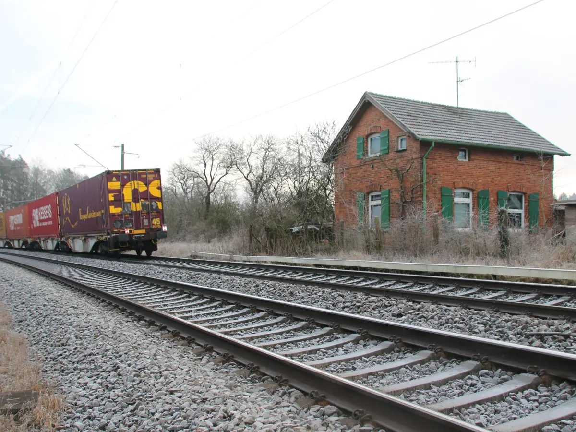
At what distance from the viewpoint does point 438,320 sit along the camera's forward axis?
5.55 metres

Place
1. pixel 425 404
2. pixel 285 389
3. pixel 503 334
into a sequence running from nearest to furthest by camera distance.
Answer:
pixel 425 404, pixel 285 389, pixel 503 334

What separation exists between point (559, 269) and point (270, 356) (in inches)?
277

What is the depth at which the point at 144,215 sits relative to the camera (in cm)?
1977

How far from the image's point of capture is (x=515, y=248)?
1114 cm

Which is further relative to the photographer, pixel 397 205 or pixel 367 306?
pixel 397 205

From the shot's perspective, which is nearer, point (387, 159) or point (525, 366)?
point (525, 366)

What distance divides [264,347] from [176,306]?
3102 millimetres

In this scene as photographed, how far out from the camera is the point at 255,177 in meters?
38.6

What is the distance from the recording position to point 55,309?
785cm

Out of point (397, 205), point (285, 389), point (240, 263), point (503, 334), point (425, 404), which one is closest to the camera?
point (425, 404)

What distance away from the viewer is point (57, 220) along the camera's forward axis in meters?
25.6

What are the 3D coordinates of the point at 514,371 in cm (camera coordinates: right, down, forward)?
(176, 121, 359)

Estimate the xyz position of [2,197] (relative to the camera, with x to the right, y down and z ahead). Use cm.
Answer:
(-3444, -229, 5738)

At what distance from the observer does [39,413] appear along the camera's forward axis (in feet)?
10.8

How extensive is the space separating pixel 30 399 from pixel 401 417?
2.71 metres

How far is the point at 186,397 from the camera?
141 inches

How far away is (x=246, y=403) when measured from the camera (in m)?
3.38

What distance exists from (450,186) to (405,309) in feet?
43.2

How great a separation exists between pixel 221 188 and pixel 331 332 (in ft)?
143

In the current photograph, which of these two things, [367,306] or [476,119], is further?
[476,119]

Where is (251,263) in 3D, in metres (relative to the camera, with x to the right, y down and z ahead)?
(-1.01, 1.34, 13.19)

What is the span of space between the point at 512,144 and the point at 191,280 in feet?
51.3
